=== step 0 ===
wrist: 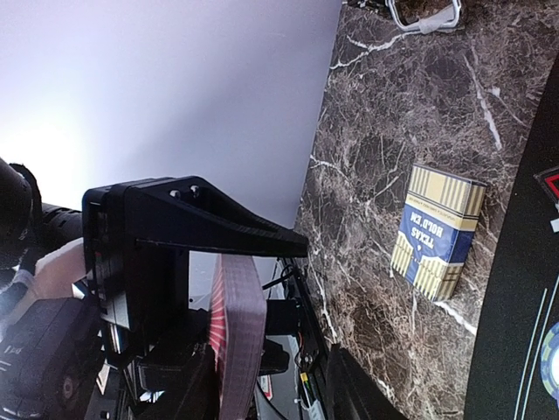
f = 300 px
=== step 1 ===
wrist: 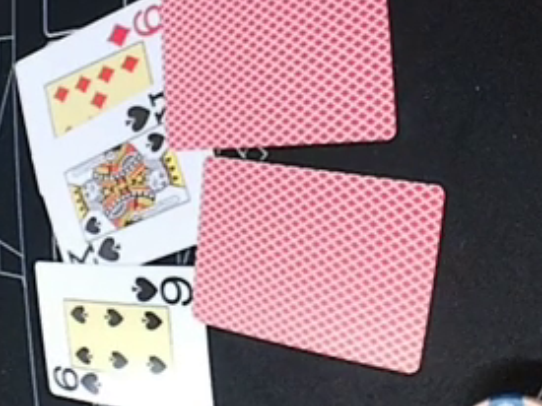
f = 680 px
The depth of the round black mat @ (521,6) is 8 inches.
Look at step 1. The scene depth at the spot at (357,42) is 9 inches.
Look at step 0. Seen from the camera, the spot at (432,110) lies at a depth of 9 inches.
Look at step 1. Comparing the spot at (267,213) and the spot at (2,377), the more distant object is the spot at (2,377).
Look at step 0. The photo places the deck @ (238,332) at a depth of 3 inches.
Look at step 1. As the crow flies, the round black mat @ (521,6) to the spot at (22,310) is 10 inches.
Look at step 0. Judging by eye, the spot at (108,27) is 16 inches from the camera.
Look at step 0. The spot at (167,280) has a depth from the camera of 6 inches.
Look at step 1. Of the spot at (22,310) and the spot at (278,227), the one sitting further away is the spot at (22,310).
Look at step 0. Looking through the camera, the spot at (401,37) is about 10 inches away.
